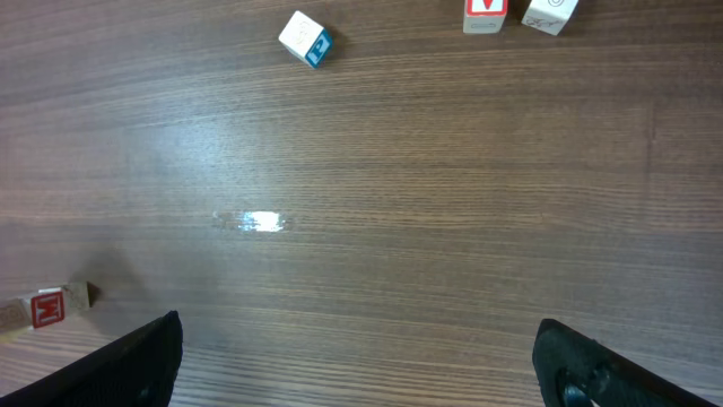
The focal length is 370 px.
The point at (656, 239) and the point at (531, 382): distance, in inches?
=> ~6.0 in
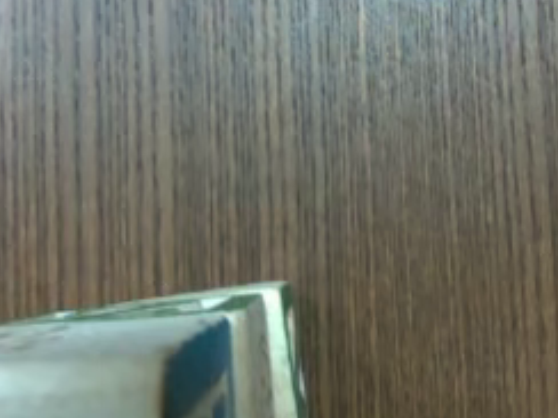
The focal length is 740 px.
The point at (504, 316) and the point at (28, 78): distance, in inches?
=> ~3.7 in
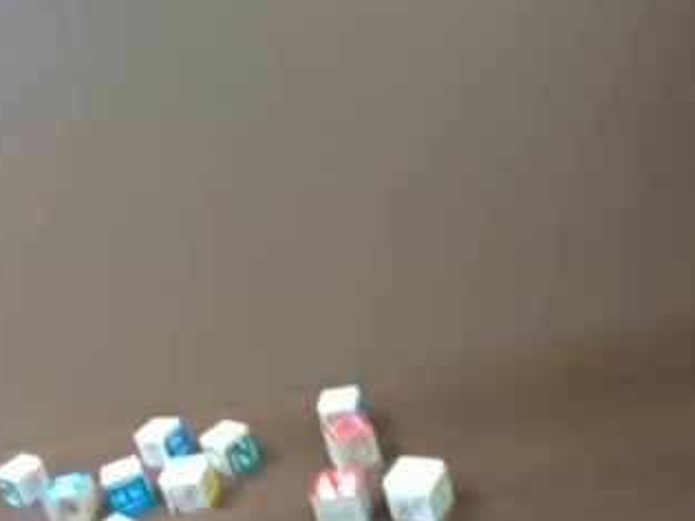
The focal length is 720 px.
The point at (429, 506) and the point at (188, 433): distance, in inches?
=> ~9.9 in
